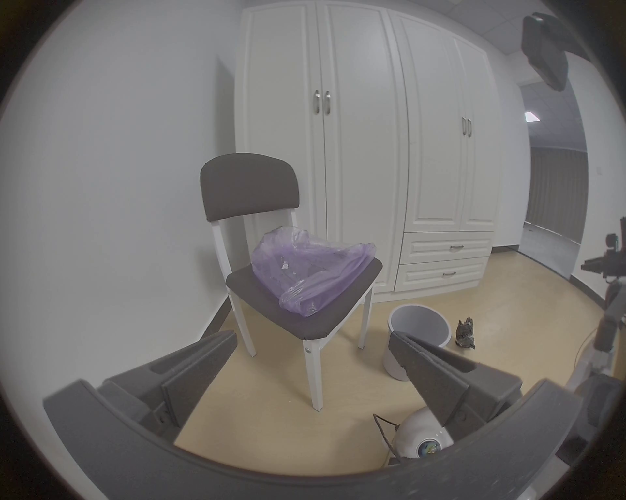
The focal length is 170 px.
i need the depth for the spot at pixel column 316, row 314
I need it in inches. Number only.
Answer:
12.1
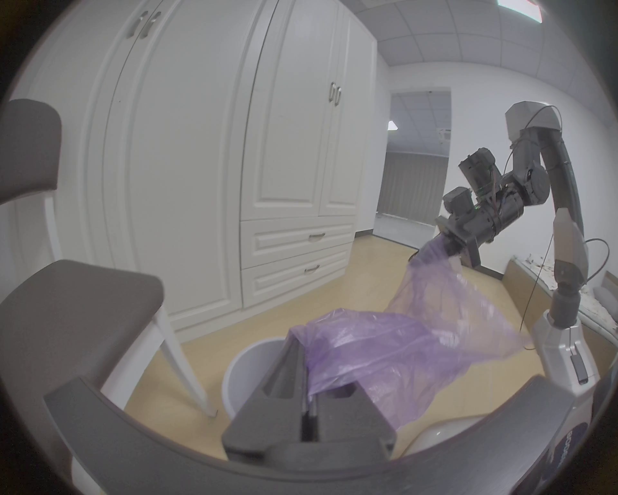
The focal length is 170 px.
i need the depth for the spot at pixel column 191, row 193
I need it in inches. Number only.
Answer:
15.6
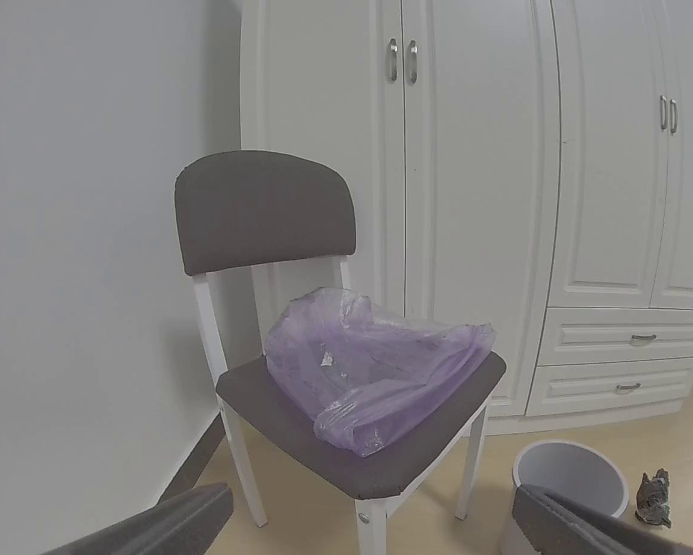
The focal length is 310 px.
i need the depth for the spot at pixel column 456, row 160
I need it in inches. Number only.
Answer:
28.1
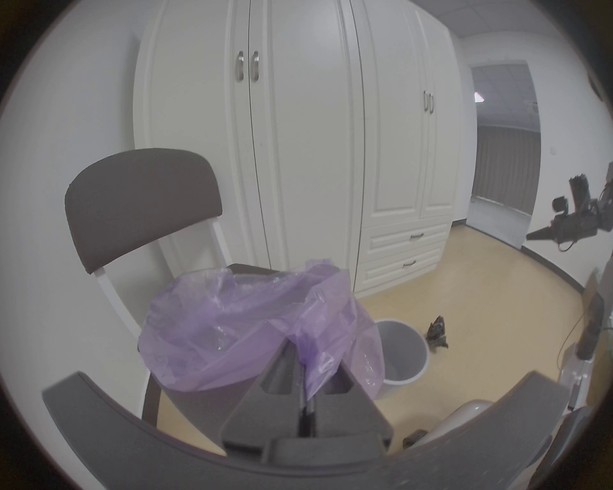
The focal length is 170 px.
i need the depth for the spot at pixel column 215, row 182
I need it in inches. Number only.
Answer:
16.7
